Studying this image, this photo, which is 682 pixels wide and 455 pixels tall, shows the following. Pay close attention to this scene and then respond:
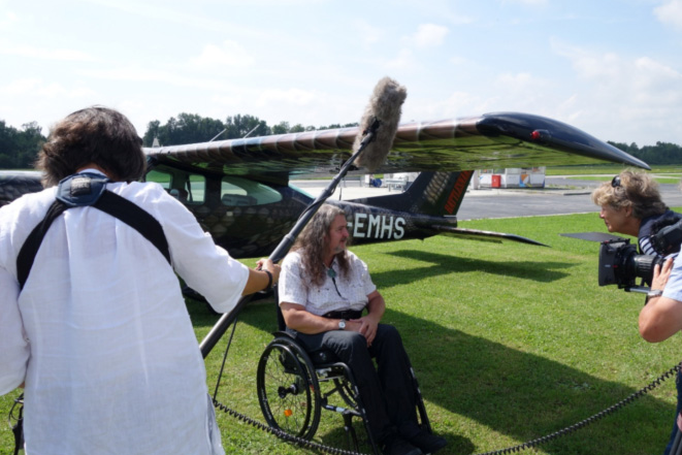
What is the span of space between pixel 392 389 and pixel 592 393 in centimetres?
204

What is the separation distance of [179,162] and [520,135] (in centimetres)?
513

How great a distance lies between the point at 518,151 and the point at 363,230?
470cm

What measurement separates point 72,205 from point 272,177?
678 centimetres

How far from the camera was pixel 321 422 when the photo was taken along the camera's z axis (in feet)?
11.9

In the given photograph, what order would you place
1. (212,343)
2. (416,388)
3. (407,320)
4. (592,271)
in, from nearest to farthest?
(212,343) < (416,388) < (407,320) < (592,271)

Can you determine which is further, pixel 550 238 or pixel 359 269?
pixel 550 238

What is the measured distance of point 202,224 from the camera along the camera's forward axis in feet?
23.6

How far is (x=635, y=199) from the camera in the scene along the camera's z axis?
295 cm

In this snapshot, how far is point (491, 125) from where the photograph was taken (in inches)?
149

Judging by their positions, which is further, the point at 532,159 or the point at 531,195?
the point at 531,195

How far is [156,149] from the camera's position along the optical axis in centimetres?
743

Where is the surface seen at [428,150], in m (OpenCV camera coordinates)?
(0.88, -0.77, 5.17)

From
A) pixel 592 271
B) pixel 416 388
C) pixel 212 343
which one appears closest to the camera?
pixel 212 343

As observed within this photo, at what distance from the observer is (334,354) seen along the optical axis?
3069mm

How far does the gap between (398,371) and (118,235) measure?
7.17 feet

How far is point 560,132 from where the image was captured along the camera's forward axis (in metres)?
3.40

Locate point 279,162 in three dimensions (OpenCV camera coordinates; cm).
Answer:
(-82, -87, 694)

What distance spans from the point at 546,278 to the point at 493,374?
175 inches

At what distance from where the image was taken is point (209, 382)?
4.32 meters

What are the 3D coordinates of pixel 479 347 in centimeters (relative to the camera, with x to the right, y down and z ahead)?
(140, 121, 521)

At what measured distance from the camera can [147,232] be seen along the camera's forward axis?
1350 millimetres

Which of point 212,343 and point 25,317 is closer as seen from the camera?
point 25,317
